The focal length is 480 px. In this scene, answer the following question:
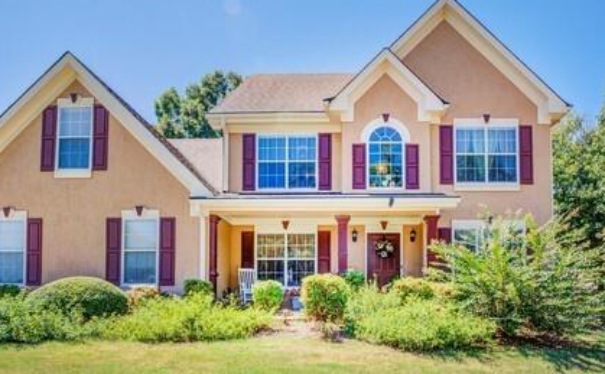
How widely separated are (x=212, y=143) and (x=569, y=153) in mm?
17389

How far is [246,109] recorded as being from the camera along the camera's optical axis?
16.7 m

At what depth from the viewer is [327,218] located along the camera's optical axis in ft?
53.0

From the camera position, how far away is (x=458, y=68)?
16307 millimetres

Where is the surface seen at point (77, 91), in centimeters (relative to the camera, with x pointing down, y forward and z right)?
(-289, 1542, -683)

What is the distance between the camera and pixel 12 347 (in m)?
9.41

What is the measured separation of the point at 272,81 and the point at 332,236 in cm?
665

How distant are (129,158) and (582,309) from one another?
41.7ft

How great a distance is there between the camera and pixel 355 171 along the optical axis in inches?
621

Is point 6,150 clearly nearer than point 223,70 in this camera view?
Yes

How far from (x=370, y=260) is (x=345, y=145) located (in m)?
3.93

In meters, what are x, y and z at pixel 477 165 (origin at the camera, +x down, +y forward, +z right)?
(-0.72, 15.80, 5.81)

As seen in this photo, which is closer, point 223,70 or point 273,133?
point 273,133

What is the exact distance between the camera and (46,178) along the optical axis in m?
15.2

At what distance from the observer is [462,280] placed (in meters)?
10.3

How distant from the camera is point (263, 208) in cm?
1458

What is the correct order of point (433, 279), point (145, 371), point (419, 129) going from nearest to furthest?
point (145, 371) < point (433, 279) < point (419, 129)

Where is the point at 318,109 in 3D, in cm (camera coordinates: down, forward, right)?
(-259, 1632, 56)

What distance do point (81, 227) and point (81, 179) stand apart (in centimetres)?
143

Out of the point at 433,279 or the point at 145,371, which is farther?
the point at 433,279

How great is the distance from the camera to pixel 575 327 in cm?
956

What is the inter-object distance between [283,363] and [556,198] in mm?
18788

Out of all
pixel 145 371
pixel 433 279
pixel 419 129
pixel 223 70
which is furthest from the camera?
pixel 223 70
